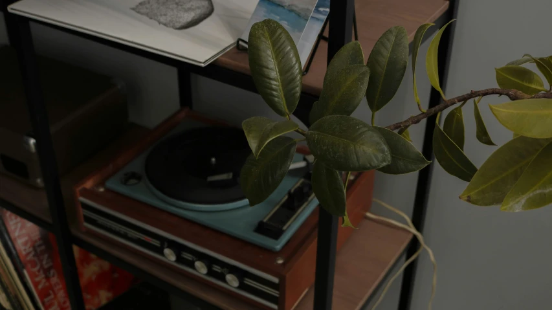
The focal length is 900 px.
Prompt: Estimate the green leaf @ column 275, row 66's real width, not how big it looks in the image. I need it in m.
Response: about 0.070 meters

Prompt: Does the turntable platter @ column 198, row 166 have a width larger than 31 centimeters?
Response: nope

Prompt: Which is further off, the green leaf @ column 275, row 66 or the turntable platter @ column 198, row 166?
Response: the turntable platter

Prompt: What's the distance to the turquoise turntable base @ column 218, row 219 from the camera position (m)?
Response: about 1.864 meters

